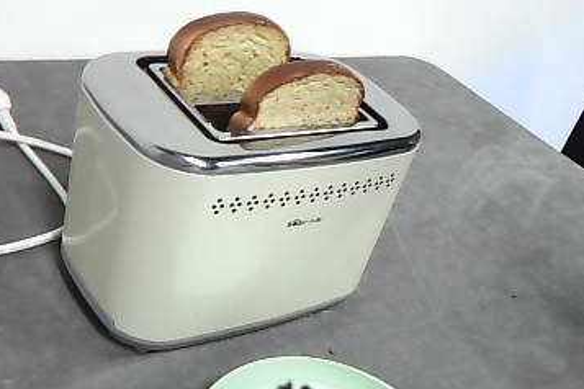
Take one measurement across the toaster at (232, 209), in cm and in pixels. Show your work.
True size ≈ 24.4 cm
Endpoints: (68, 192), (381, 225)
Apparent size = sqrt((381 - 68)^2 + (225 - 192)^2) = 315 px
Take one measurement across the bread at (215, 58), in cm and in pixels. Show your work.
True size ≈ 8.3 cm
Endpoints: (179, 89), (265, 18)
Apparent size = sqrt((265 - 179)^2 + (89 - 18)^2) = 112 px
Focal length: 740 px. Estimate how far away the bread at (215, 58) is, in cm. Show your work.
Depth = focal length * true size / apparent size = 740 * 8.3 / 112 = 54.8 cm
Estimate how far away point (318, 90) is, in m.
0.508
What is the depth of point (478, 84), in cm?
145.0
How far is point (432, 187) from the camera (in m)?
0.906
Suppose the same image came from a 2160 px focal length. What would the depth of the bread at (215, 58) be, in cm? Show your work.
Depth = focal length * true size / apparent size = 2160 * 8.3 / 112 = 160.1 cm
